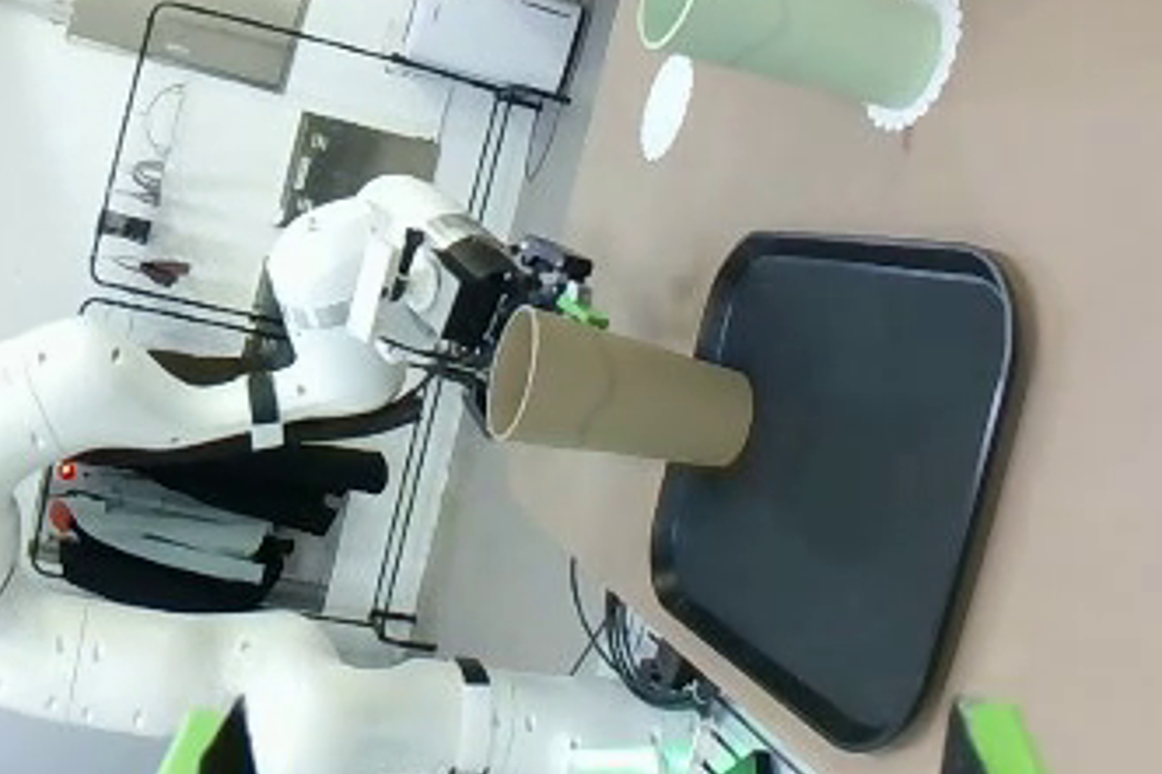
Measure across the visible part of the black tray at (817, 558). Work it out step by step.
True size ≈ 26.4 cm
Opposite edges: (777, 694), (889, 241)
Size in pixels = sqrt((889 - 777)^2 + (694 - 241)^2) = 467 px
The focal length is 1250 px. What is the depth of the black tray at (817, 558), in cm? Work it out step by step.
Distance from the camera = focal length * true size / size in pixels = 1250 * 26.4 / 467 = 70.7 cm
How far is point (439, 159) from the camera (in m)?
4.605
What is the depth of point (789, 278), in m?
0.799
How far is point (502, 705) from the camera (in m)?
1.094
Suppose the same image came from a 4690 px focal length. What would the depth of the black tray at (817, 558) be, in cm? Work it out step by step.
Distance from the camera = focal length * true size / size in pixels = 4690 * 26.4 / 467 = 265.1 cm
